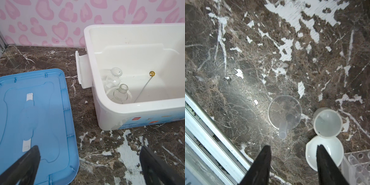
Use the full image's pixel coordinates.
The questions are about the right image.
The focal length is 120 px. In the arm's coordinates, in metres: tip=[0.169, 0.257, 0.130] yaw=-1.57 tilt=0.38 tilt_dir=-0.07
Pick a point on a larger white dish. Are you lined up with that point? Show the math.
Larger white dish: at (333, 150)
Where the gripper would land: (289, 107)
Gap right in the picture ≈ 0.077 m
Gap up in the picture ≈ -0.067 m
Picture right, in the arm's axes = (cos(yaw), sin(yaw)) = (cos(-1.57), sin(-1.57)) = (0.001, -1.000)
Picture up, in the arm's axes = (-sin(yaw), cos(yaw)) = (1.000, 0.001)
Move = gap right × picture right + gap up × picture up = 0.077 × (0.001, -1.000) + (-0.067) × (1.000, 0.001) = (-0.067, -0.077) m
New position = tip + move = (0.169, 0.257) + (-0.067, -0.077) = (0.102, 0.180) m
Length of the move = √((-0.067)² + (-0.077)²) = 0.102 m
Lined up (within 0.02 m)? 0.102 ≥ 0.02, so no
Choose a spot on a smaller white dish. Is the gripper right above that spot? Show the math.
Smaller white dish: at (327, 122)
Where the gripper would land: (289, 107)
Gap right in the picture ≈ 0.061 m
Gap up in the picture ≈ -0.017 m
Picture right, in the arm's axes = (cos(yaw), sin(yaw)) = (cos(-1.57), sin(-1.57)) = (0.001, -1.000)
Picture up, in the arm's axes = (-sin(yaw), cos(yaw)) = (1.000, 0.001)
Move = gap right × picture right + gap up × picture up = 0.061 × (0.001, -1.000) + (-0.017) × (1.000, 0.001) = (-0.017, -0.061) m
New position = tip + move = (0.169, 0.257) + (-0.017, -0.061) = (0.152, 0.196) m
Length of the move = √((-0.017)² + (-0.061)²) = 0.063 m
Lined up (within 0.02 m)? 0.063 ≥ 0.02, so no
